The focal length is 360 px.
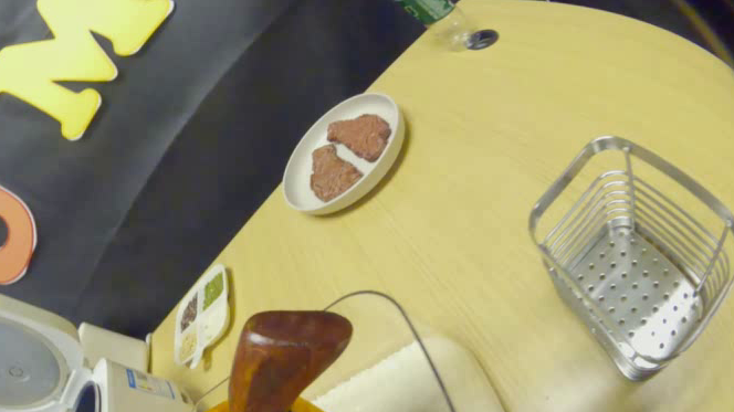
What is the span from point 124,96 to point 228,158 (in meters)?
0.24

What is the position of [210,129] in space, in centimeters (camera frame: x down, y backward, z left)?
(-16.3, -58.0, 26.6)

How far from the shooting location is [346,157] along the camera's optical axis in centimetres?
47.4

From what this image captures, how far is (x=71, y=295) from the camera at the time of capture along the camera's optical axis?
544mm

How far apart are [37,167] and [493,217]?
0.75 meters

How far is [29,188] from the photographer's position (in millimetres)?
464

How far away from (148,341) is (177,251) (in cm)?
23.0

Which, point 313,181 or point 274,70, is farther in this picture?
point 274,70

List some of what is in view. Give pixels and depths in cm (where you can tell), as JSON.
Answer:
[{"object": "spoon", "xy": [282, 365], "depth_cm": 7.9}, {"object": "clear tray", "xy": [430, 376]}, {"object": "wire holder", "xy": [636, 254]}]

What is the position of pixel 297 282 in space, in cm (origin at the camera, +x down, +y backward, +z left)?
(9.9, -39.5, 7.8)

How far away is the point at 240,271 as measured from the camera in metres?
0.50

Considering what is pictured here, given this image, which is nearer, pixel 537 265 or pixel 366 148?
pixel 537 265

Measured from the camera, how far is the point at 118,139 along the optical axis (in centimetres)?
52.3

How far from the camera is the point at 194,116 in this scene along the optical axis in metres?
0.56

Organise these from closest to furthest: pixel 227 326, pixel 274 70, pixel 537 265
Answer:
pixel 537 265 → pixel 227 326 → pixel 274 70

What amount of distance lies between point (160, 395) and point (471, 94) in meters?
0.52

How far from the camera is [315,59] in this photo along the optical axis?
600 millimetres

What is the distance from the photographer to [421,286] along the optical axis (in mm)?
286
